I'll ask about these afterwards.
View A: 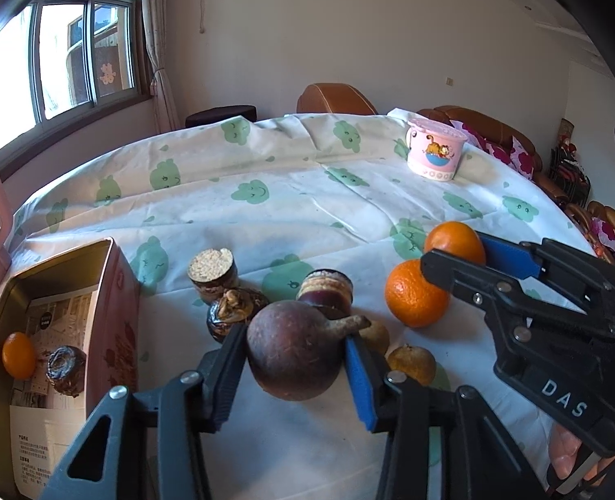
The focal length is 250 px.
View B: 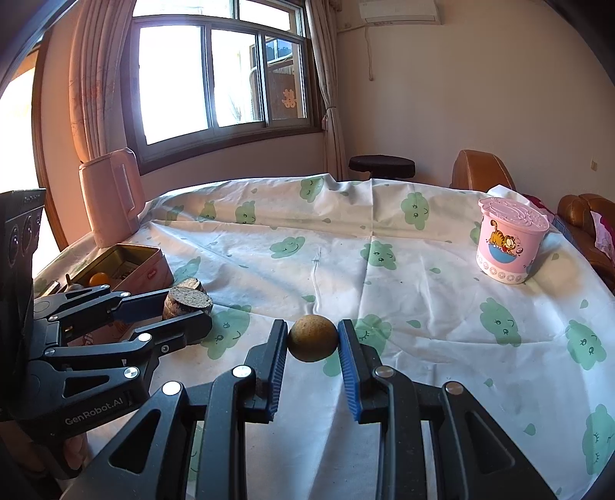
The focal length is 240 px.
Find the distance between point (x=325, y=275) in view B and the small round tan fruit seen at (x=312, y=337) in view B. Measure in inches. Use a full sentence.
Going straight from point (x=325, y=275) in view B to the small round tan fruit seen at (x=312, y=337) in view B covers 6.0in.
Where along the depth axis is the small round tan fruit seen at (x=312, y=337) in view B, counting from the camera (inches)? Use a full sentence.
The small round tan fruit seen at (x=312, y=337) in view B lies at roughly 4.2in from the camera.
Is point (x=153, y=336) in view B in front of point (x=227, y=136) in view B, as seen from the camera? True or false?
True
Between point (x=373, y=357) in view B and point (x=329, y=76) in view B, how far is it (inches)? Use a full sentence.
The 3D distance between point (x=329, y=76) in view B and point (x=373, y=357) in view B comes to 95.3in.
